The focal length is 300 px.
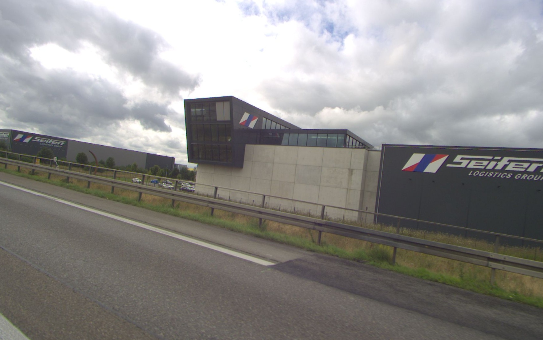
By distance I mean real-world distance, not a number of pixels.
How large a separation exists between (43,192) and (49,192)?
0.19 m

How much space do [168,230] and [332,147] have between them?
196 feet

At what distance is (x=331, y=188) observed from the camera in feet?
210

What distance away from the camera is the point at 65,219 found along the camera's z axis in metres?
7.10

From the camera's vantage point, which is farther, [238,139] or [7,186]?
[238,139]

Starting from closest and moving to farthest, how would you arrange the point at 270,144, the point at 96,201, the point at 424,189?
the point at 96,201 → the point at 424,189 → the point at 270,144

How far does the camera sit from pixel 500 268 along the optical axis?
20.4ft

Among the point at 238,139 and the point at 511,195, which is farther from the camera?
the point at 238,139

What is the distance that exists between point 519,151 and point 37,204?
60296 mm

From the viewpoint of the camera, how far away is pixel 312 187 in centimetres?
6655

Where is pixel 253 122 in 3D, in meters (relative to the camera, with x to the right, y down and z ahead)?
(-4.59, -11.78, 79.66)

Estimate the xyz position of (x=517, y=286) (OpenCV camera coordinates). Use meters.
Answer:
(14.25, 6.49, 17.32)

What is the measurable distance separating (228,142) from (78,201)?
66237 millimetres

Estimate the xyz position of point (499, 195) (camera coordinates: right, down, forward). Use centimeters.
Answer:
(3655, 397, 4863)

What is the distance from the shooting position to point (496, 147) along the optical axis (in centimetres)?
4943

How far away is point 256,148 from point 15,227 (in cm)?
7013

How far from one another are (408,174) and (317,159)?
1857cm

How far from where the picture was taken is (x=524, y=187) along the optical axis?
47100 millimetres

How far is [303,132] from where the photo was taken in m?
75.5

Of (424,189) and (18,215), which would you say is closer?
(18,215)

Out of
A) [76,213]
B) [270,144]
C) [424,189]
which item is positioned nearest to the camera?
[76,213]

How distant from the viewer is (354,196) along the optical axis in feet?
201

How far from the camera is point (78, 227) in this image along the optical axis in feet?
21.4
